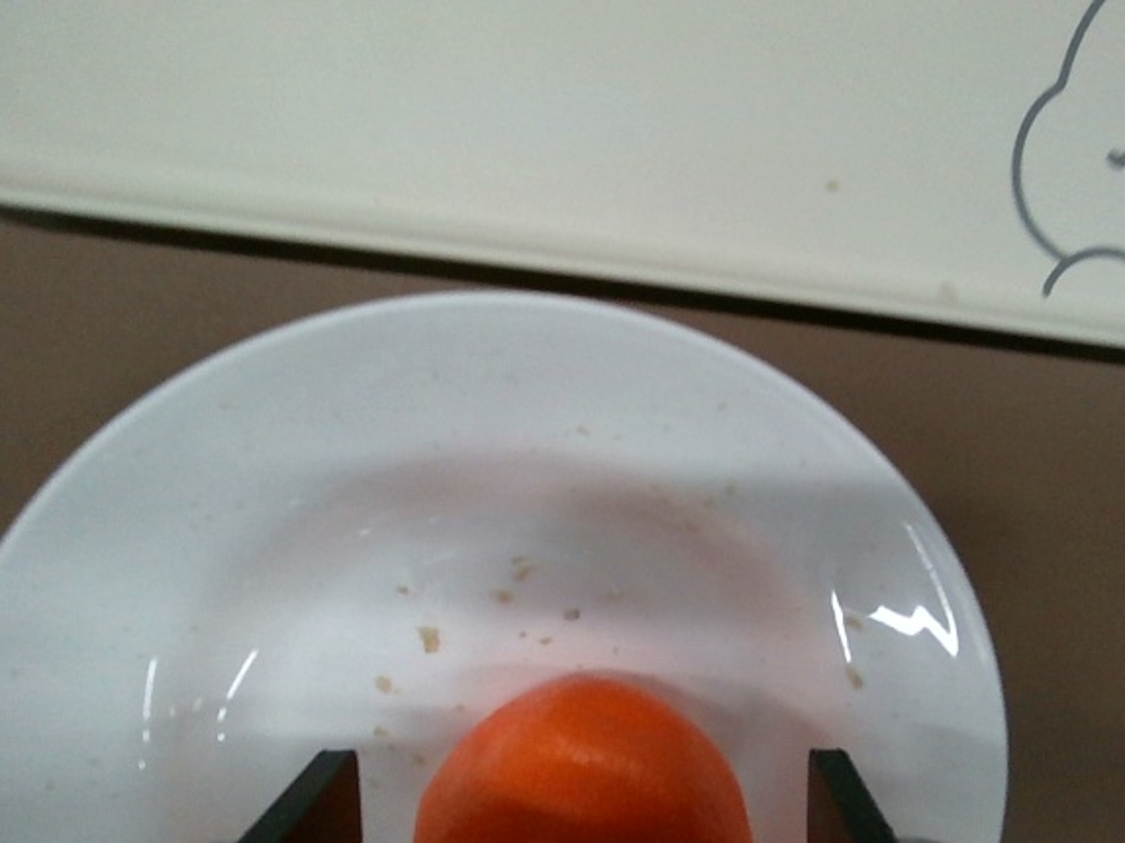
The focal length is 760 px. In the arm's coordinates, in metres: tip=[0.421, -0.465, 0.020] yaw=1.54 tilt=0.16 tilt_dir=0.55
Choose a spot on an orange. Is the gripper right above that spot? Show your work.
Orange: at (581, 816)
Spot straight below the gripper: (585, 766)
Gap right in the image ~ -0.002 m
Gap up in the image ~ 0.004 m
Image right, in the arm's axes = (cos(yaw), sin(yaw)) = (cos(1.54), sin(1.54)) = (0.031, 1.000)
Image up, in the arm's axes = (-sin(yaw), cos(yaw)) = (-1.000, 0.031)
Move = gap right * image right + gap up * image up = -0.002 * (0.031, 1.000) + 0.004 * (-1.000, 0.031) = (-0.004, -0.002) m
New position = tip + move = (0.421, -0.465) + (-0.004, -0.002) = (0.417, -0.467) m
Distance to move = sqrt((-0.004)**2 + (-0.002)**2) = 0.004 m
Lined up (within 0.02 m)? 0.004 < 0.02, so yes
